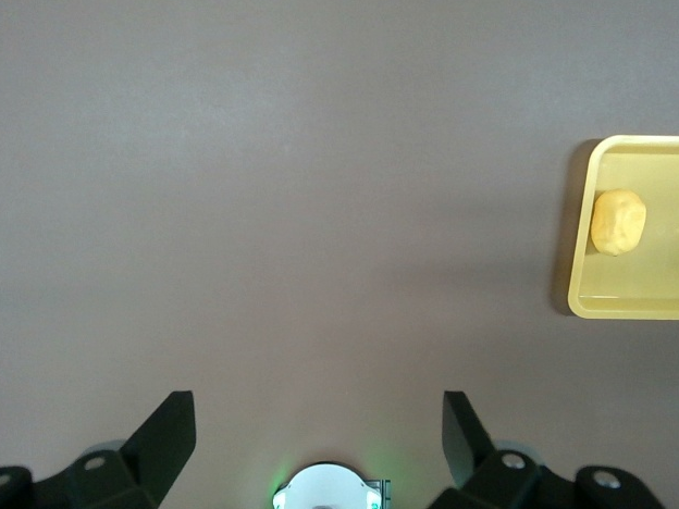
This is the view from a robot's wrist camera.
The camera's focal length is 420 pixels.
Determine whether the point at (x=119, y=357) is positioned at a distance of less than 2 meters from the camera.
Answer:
Yes.
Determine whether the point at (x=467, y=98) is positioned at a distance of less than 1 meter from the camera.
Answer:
Yes.
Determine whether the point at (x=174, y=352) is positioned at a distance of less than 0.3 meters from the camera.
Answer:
No.
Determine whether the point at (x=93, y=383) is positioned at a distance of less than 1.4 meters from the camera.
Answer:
Yes.
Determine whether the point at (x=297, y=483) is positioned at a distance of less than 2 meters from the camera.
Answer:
Yes.
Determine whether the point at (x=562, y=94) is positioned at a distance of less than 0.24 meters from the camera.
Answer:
No.
